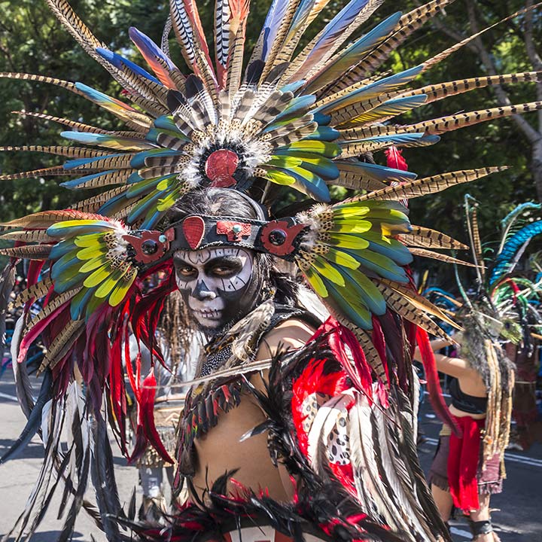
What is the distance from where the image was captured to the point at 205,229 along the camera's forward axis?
1993mm

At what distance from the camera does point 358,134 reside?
2.04 m

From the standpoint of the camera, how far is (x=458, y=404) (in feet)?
14.2

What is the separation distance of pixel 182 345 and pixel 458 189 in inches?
188

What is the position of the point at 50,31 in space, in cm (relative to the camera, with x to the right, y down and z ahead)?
(-505, -550, 1578)

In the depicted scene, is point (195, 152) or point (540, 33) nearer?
point (195, 152)

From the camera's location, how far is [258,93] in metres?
2.15

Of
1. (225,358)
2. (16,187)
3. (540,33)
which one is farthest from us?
(16,187)

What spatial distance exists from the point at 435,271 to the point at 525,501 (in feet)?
21.6

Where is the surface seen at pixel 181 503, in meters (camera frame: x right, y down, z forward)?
(-0.29, 0.75, 2.24)

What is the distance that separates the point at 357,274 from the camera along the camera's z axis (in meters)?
1.86

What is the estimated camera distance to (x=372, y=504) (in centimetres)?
168

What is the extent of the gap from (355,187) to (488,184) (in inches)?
266

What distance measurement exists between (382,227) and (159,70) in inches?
40.0

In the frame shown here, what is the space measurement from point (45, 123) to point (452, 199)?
1039cm

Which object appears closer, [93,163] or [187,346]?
[93,163]

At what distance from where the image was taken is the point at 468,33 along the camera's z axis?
28.0 ft

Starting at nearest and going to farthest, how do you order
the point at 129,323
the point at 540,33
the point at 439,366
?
the point at 129,323 → the point at 439,366 → the point at 540,33

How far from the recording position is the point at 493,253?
510 centimetres

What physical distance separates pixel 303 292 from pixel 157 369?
2.58 m

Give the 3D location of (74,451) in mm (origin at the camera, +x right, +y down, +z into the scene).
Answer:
(-658, 605, 2311)

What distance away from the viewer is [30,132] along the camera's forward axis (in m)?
15.1
